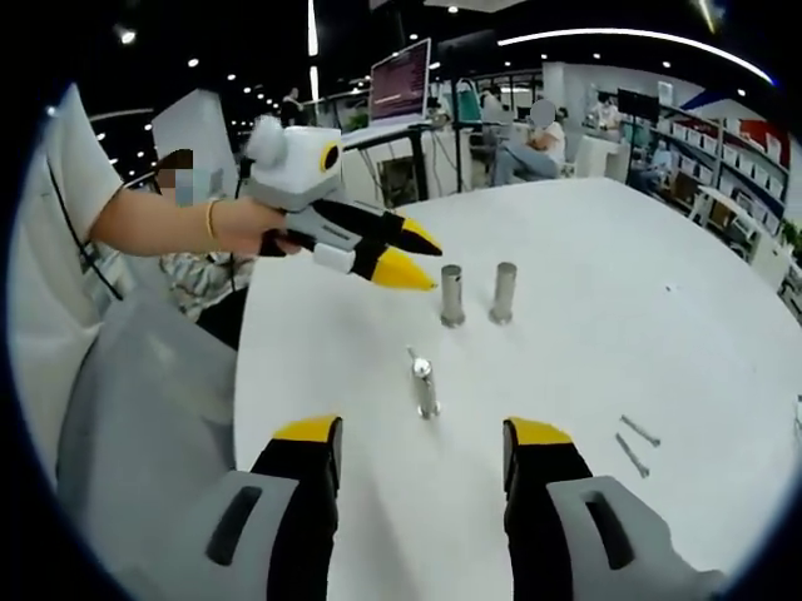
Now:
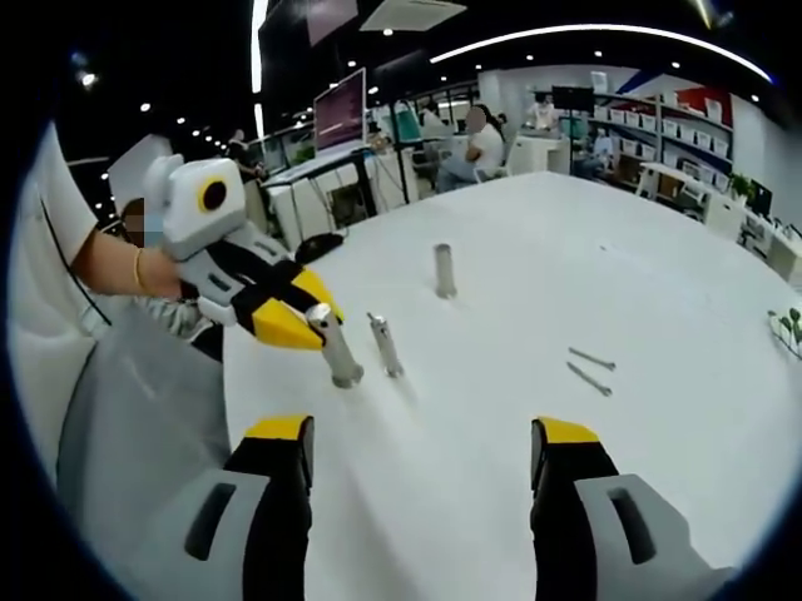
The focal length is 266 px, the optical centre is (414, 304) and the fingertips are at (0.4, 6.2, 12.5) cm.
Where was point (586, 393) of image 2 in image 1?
[627, 468]
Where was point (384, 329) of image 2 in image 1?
[426, 378]
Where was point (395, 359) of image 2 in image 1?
[432, 400]
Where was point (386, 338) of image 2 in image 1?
[427, 385]
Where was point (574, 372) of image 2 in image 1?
[621, 446]
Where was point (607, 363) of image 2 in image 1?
[653, 439]
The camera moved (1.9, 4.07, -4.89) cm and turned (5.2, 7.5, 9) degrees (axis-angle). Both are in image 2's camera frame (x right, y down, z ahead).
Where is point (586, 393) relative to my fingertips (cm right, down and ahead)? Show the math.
In image 1: (627, 468)
Lens distortion: too large to triangulate
Depth by eye ≈ 18.7 cm
Right of the camera ≈ 15.0 cm
Down from the camera ≈ 7.8 cm
Offset = (right, down, depth) - fingertips = (15.0, 7.8, 18.7) - (0.4, 6.2, 12.5) = (14.6, 1.6, 6.2) cm
Is that point where the fingertips would close? no
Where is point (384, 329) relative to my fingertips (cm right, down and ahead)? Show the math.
In image 1: (426, 378)
Lens distortion: small
Without the rotation = (426, 378) rotated by (-5.2, -7.5, -9) degrees = (405, 405)
Shift in y = 405 - 329 = 76 px
Pixels from centre = 405 - 304 = 101 px
Depth = (focal length * move down - pixels from centre * move ahead) / shift = (266 * 4.07 - 101 * (-4.89)) / 76 = (1082.62 - (-493.89)) / 76 = 1576.51 / 76 = 20.7 cm
Right of the camera = (x - centre x) * depth / focal length = (384 - 414) * 20.7 / 266 = -2.3 cm
Down from the camera = (y - centre y) * depth / focal length = (329 - 304) * 20.7 / 266 = 1.9 cm
Offset = (right, down, depth) - fingertips = (-2.3, 1.9, 20.7) - (0.4, 6.2, 12.5) = (-2.7, -4.3, 8.2) cm
Is that point where the fingertips would close? no
